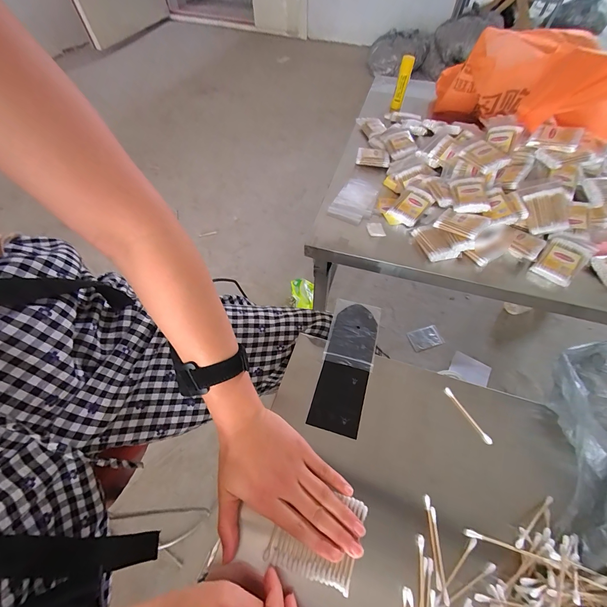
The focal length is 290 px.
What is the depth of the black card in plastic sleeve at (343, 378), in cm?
38.7
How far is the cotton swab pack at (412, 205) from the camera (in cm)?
54.7
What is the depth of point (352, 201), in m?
0.573
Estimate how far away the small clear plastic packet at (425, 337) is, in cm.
92.9
